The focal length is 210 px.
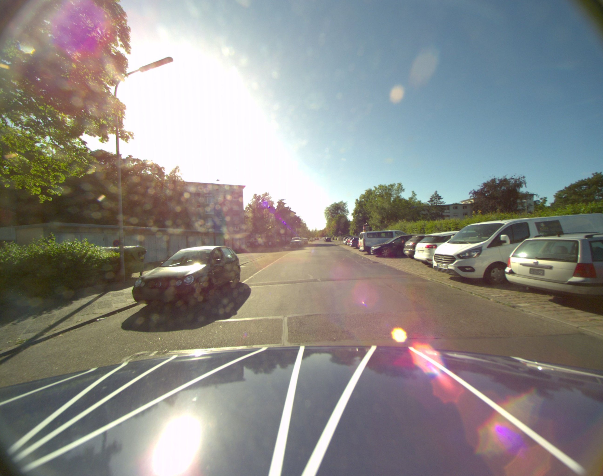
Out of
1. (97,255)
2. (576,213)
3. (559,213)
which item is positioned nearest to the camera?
(97,255)

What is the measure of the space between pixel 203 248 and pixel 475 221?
25756 mm

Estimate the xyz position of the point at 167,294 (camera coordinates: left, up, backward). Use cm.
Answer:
(306, -123, -479)

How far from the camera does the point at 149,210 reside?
30551 mm

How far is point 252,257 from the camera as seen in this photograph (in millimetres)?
20017

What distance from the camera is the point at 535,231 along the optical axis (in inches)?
251

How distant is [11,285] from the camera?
5538 mm

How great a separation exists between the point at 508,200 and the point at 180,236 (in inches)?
3606

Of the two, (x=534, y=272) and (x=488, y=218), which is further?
(x=488, y=218)

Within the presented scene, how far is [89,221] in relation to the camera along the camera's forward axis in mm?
23881

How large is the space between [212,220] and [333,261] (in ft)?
174

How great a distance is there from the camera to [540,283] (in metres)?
4.51

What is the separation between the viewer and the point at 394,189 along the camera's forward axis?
3428cm

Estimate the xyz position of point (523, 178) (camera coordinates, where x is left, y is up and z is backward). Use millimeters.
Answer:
(-70771, 19921, -67817)

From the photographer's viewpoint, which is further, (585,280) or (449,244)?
(449,244)

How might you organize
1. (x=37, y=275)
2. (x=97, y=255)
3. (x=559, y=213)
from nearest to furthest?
(x=37, y=275) < (x=97, y=255) < (x=559, y=213)

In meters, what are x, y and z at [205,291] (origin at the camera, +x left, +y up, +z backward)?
(2.57, -1.33, -5.56)

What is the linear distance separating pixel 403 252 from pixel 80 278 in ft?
49.7

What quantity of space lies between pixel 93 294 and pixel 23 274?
5.56ft

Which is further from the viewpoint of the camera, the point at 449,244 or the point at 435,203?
the point at 435,203

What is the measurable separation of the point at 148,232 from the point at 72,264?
11541mm

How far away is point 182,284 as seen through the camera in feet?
16.5

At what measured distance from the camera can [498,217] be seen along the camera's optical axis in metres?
13.3
